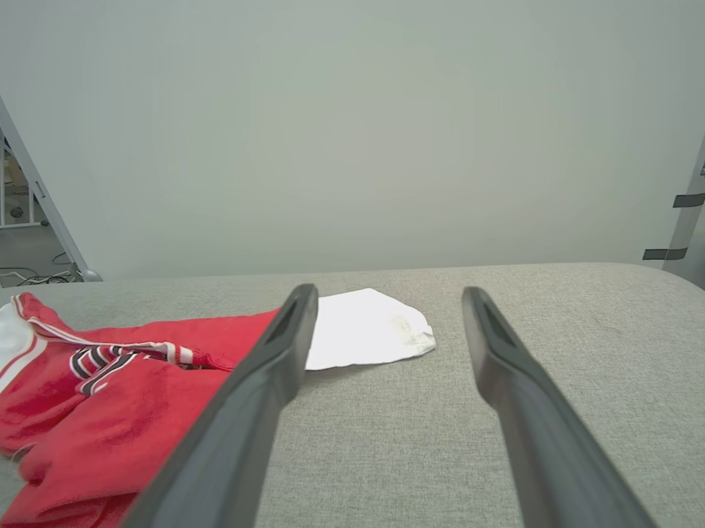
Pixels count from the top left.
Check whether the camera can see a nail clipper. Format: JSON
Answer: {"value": false}
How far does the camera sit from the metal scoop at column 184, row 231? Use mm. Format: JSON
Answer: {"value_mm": null}
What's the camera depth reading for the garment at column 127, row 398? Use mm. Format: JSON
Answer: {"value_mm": 221}
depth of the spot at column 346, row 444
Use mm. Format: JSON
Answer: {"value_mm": 243}
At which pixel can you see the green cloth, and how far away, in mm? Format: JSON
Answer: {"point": null, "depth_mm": null}
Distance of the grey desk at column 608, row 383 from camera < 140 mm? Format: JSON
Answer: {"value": false}
